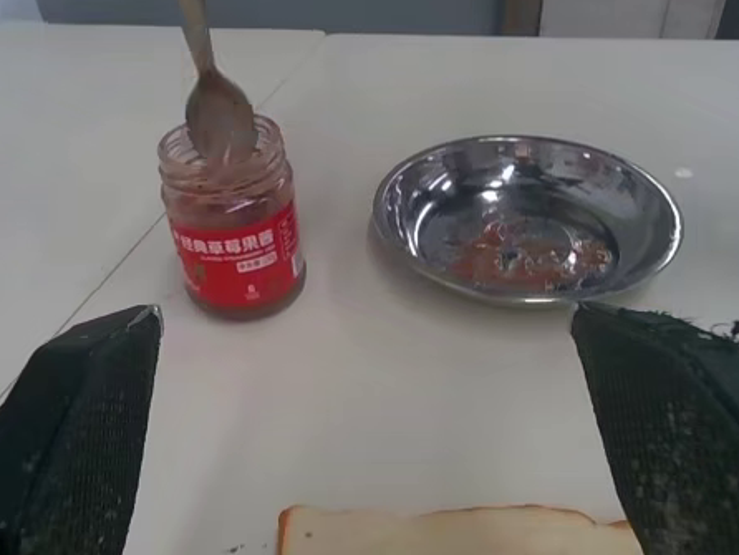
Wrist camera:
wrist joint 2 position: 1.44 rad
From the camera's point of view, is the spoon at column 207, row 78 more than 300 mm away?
No
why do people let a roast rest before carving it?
resting lets the juices settle back into the meat so it stays moist when you cut it.
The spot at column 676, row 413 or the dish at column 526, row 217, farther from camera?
The dish at column 526, row 217 is deeper.
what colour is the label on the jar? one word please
red
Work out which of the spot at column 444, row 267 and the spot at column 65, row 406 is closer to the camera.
That's the spot at column 65, row 406.
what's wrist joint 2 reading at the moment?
wrist joint 2 is reading 1.44 rad.
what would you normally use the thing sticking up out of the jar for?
it's normally used for scooping, stirring or eating food.
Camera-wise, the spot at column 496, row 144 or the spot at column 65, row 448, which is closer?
The closer one is the spot at column 65, row 448.
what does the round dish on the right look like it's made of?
shiny metal, probably stainless steel
